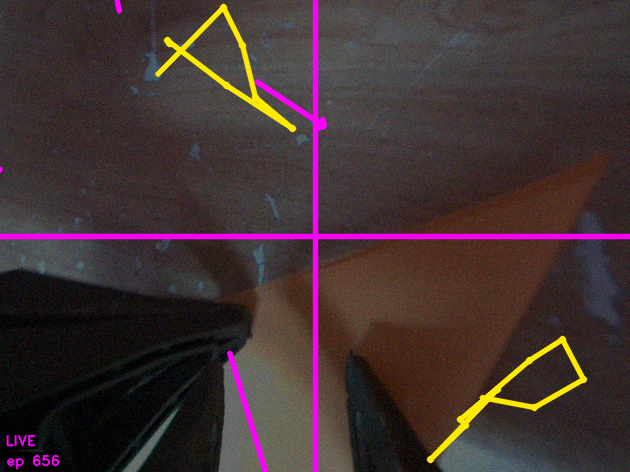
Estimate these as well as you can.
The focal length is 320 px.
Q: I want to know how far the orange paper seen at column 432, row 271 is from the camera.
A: 4.0 inches
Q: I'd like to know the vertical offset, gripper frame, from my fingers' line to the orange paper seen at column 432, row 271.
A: up by 0.9 inches
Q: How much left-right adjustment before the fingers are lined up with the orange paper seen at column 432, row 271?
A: right by 1.8 inches
